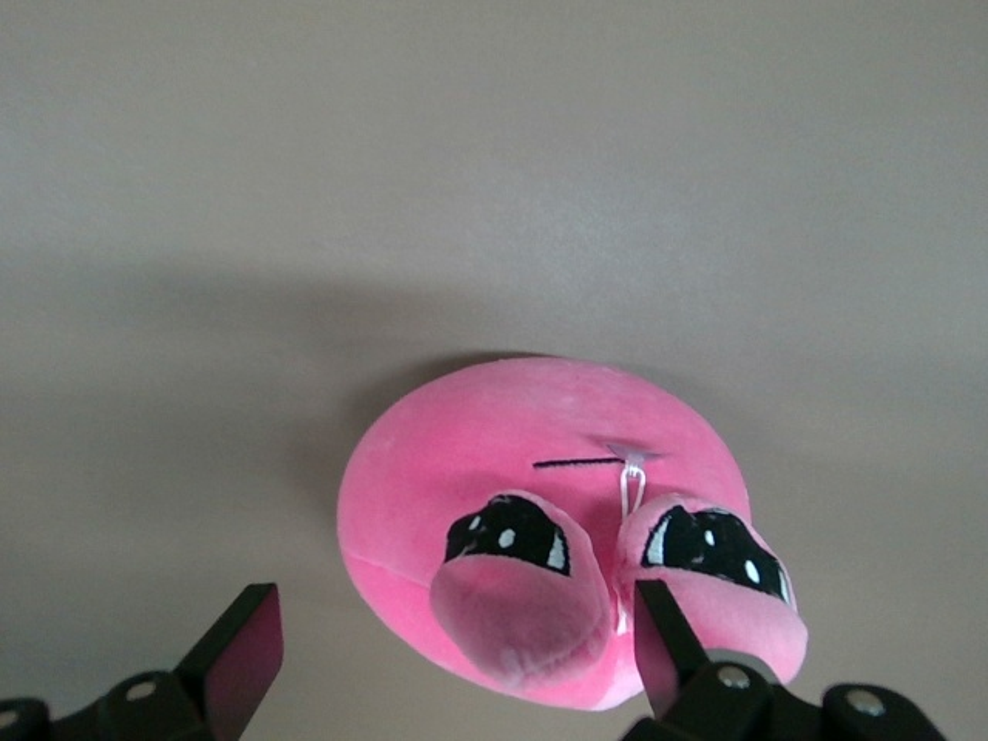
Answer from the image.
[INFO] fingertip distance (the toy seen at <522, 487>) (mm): 61
